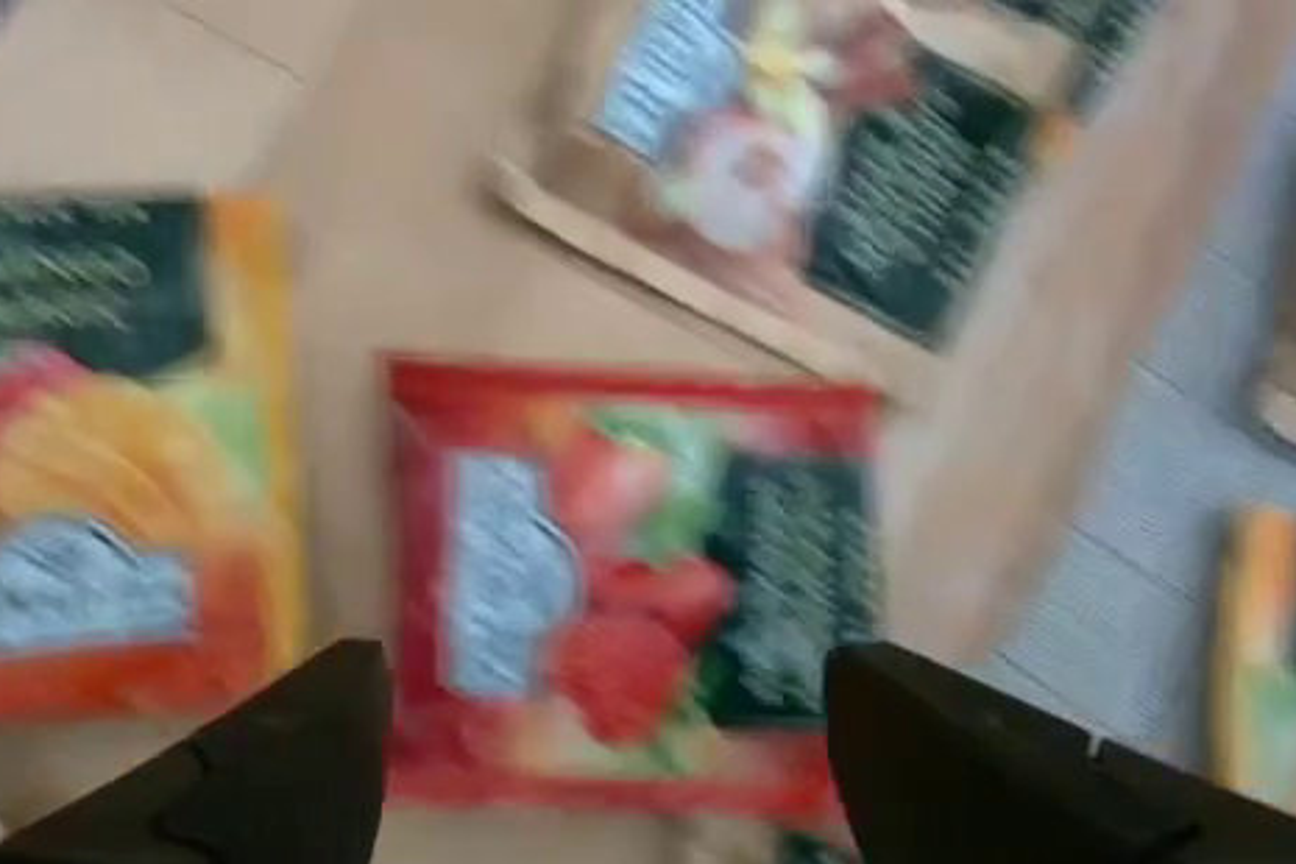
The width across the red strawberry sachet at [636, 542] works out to 72 mm.
